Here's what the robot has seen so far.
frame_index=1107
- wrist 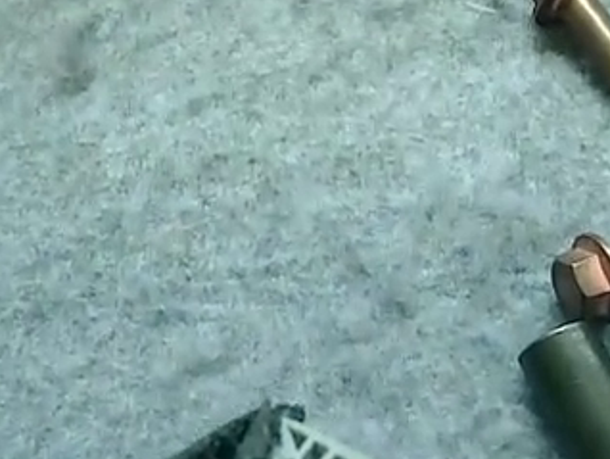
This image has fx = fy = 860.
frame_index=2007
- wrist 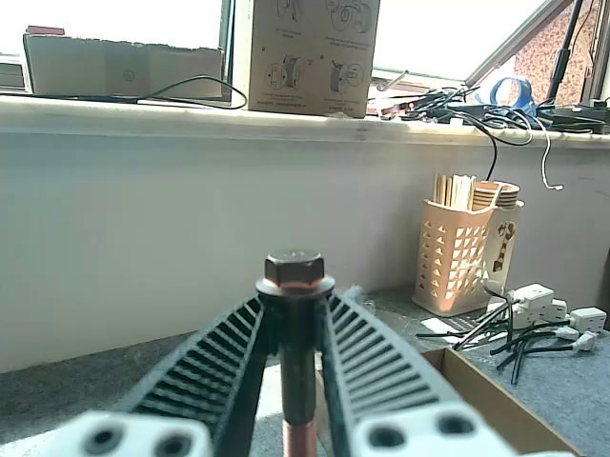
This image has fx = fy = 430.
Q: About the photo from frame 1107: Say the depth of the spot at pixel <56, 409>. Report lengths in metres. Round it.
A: 0.20 m
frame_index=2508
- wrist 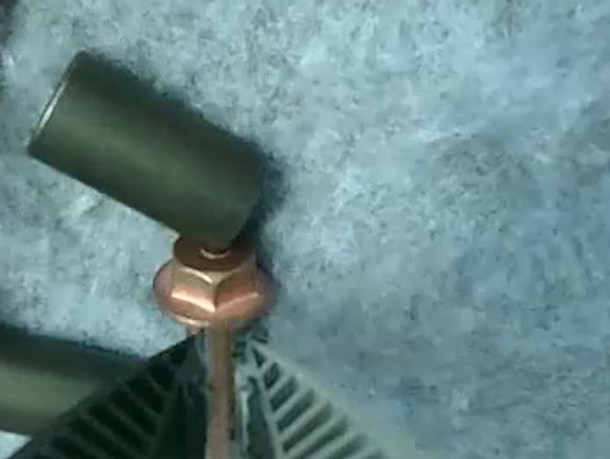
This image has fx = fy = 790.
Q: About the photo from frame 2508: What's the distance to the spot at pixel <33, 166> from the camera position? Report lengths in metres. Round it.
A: 0.13 m
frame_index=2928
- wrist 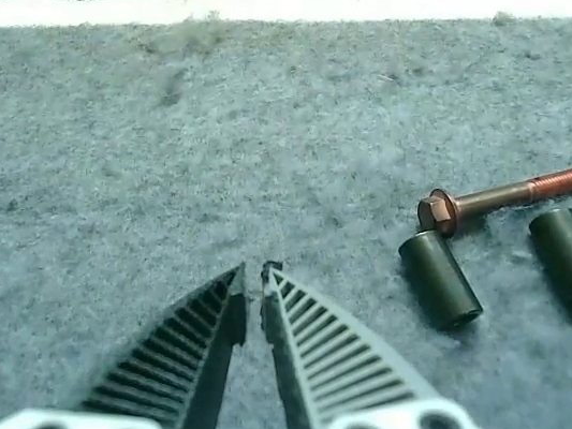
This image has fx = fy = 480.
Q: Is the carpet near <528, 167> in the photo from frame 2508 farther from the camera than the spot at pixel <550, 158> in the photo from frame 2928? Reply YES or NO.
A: NO
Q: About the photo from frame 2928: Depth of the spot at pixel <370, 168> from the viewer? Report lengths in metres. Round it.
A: 0.23 m
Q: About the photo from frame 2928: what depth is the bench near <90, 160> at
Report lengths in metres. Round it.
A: 0.24 m
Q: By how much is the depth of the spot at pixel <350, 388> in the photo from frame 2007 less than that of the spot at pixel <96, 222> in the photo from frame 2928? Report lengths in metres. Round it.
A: 0.13 m
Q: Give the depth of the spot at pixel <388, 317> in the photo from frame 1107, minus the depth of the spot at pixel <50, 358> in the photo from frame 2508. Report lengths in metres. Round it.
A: 0.06 m
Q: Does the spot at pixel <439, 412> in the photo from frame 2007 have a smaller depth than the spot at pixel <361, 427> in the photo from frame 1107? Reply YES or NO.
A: YES
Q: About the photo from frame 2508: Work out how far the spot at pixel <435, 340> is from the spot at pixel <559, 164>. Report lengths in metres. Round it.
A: 0.04 m
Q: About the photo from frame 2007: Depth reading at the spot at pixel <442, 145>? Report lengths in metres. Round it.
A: 0.70 m
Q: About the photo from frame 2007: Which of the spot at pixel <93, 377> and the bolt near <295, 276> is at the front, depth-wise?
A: the bolt near <295, 276>
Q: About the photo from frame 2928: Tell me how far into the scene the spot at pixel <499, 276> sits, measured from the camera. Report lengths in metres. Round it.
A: 0.20 m
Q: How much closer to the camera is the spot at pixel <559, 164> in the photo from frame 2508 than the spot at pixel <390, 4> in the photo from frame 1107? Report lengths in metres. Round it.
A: 0.11 m
